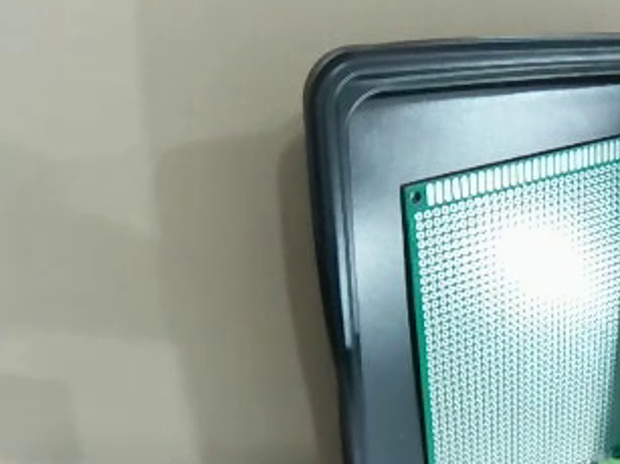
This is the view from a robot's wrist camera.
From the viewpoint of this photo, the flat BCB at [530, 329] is 20.6 cm away.
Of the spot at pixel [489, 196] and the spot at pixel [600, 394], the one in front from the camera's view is the spot at pixel [489, 196].
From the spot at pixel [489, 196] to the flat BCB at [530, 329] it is 4.6 cm.
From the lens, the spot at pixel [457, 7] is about 16.9 cm away.
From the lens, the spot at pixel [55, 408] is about 16.0 cm away.
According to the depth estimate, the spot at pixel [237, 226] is 16.5 cm from the camera.
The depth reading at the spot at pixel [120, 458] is 17.0 cm.
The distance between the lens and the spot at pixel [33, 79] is 13.9 cm.
